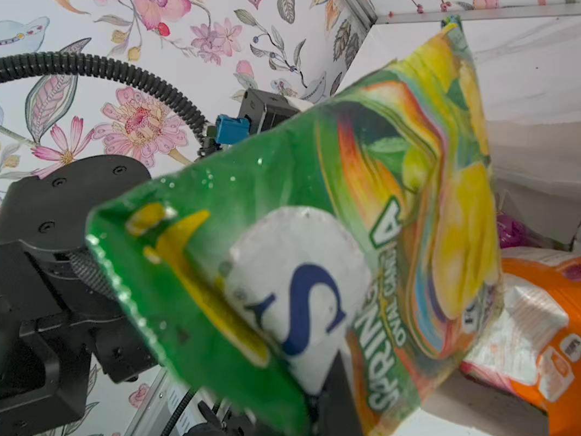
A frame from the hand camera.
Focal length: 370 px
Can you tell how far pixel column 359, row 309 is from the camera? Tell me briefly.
About 8.8 centimeters.
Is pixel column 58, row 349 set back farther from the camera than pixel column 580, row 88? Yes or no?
No.
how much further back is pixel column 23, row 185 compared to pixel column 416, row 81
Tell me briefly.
Approximately 6.5 centimeters.
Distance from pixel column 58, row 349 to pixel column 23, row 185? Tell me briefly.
approx 8.1 centimeters
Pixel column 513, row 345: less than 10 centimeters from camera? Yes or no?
No.
